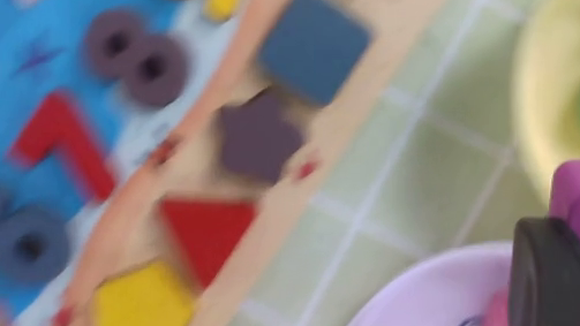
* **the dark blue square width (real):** 3 cm
